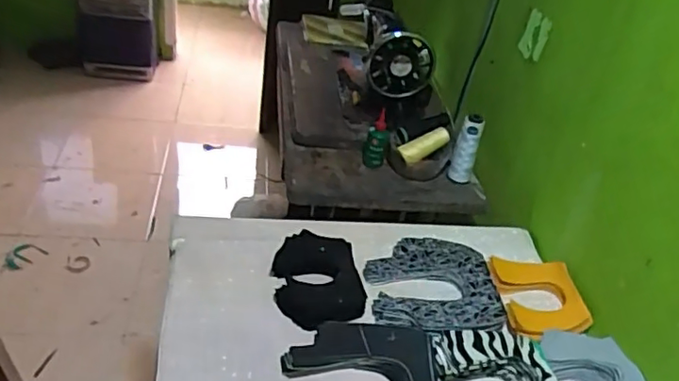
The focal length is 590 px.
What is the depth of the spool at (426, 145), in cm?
116.5
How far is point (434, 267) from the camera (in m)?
0.877
